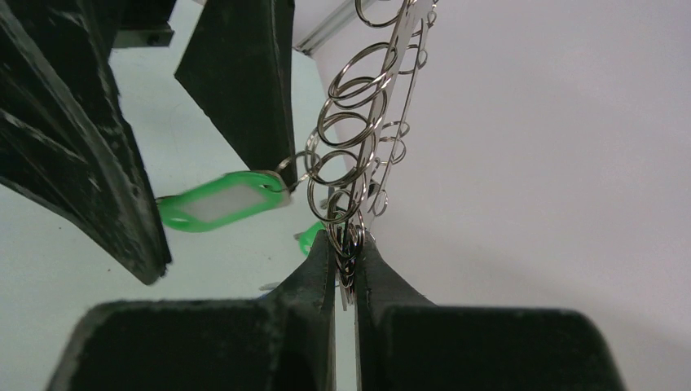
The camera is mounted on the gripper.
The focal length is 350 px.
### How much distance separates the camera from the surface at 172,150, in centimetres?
around 48.9 cm

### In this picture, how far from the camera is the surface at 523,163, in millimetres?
around 590 mm

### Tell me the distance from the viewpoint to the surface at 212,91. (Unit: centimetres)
around 15.0 cm

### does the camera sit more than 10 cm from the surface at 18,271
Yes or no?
yes

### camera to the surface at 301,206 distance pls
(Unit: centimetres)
around 65.2 cm

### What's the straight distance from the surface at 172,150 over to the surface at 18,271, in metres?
around 0.222 m

